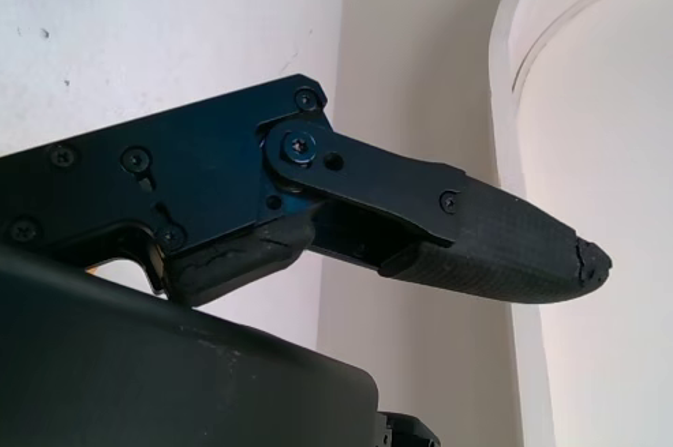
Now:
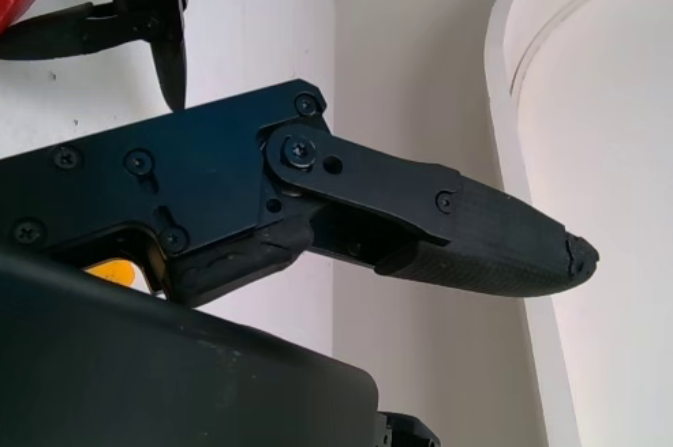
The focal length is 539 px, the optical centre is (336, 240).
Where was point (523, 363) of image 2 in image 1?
[507, 359]
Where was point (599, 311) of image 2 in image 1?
[587, 312]
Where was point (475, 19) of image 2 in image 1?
[482, 13]
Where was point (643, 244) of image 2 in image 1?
[635, 248]
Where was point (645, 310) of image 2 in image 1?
[631, 313]
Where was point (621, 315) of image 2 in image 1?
[608, 317]
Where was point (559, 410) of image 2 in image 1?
[539, 408]
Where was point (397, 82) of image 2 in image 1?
[400, 71]
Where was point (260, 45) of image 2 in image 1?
[262, 23]
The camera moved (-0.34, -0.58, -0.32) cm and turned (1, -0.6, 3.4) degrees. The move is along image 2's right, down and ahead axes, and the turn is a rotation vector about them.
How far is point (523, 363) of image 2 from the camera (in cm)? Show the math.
In image 1: (507, 359)
Lens distortion: small
With the camera's turn undone = (507, 359) rotated by (-1, 0.6, -3.4) degrees = (521, 359)
Parallax in y = 359 - 363 = -4 px, too small to triangulate
Estimated depth ~ 68.7 cm
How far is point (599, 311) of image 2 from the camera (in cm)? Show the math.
In image 1: (587, 312)
Lens distortion: small
With the camera's turn undone = (587, 312) rotated by (-1, 0.6, -3.4) degrees = (599, 307)
Parallax in y = 307 - 311 = -4 px, too small to triangulate
Estimated depth ~ 71.8 cm
